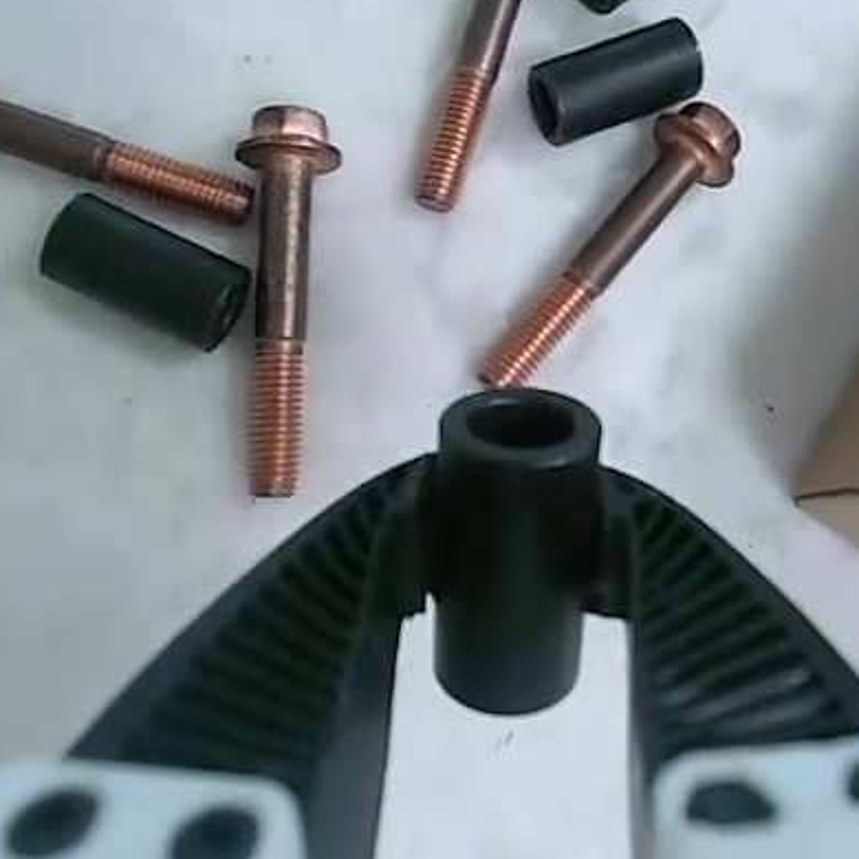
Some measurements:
Prompt: Say which is nearer to the lens: the long bolt located at 42,137 or the black sleeve located at 518,604.
Response: The black sleeve.

Prompt: In the actual world, the long bolt located at 42,137 is how far from the black sleeve located at 518,604? Write numbers in words.
Response: One hundred thirty-seven millimetres.

Prompt: the black sleeve located at 518,604 how wide
Write numbers in words.
Response: Twenty-two millimetres.

